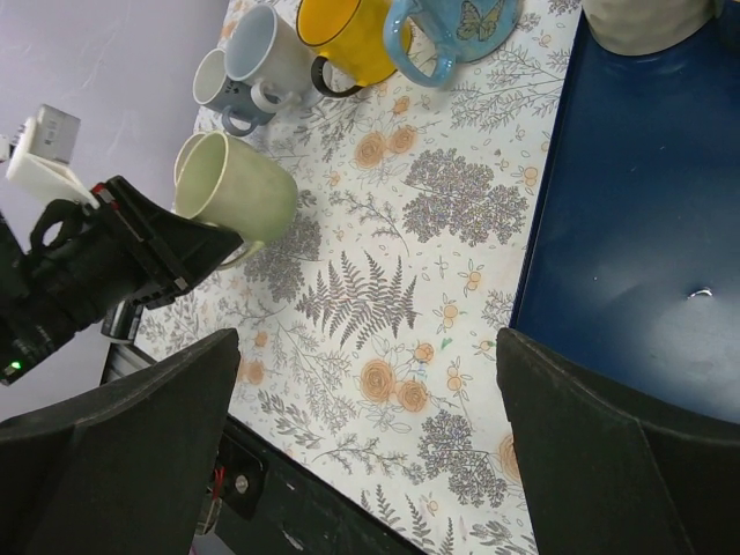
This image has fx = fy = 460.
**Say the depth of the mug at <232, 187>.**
Around 395mm.

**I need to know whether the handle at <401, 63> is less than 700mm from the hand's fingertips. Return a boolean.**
True

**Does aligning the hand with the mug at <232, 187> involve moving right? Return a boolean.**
False

